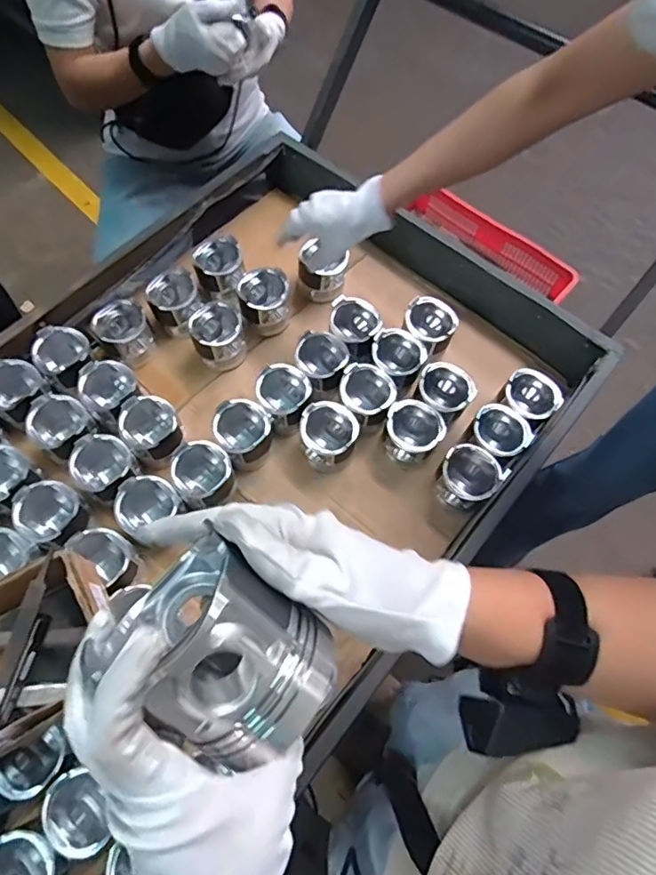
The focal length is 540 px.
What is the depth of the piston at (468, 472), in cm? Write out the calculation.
Endpoints: (487, 451), (446, 505)
Physical size ≈ 10.1 cm
Size in pixels = √((487 − 446)² + (505 − 451)²) = 68 px
Depth = focal length × physical size ÷ size in pixels = 540 × 10.1 ÷ 68 = 80.2 cm
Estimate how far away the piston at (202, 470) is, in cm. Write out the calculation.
Endpoints: (202, 440), (202, 508)
Physical size ≈ 10.0 cm
Size in pixels = 508 − 440 = 68 px
Depth = focal length × physical size ÷ size in pixels = 540 × 10.0 ÷ 68 = 79.4 cm
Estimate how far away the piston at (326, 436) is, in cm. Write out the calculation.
Endpoints: (329, 400), (329, 472)
Physical size ≈ 11.0 cm
Size in pixels = 472 − 400 = 72 px
Depth = focal length × physical size ÷ size in pixels = 540 × 11.0 ÷ 72 = 82.5 cm
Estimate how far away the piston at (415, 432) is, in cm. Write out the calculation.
Endpoints: (411, 399), (411, 464)
Physical size ≈ 10.2 cm
Size in pixels = 464 − 399 = 65 px
Depth = focal length × physical size ÷ size in pixels = 540 × 10.2 ÷ 65 = 84.7 cm
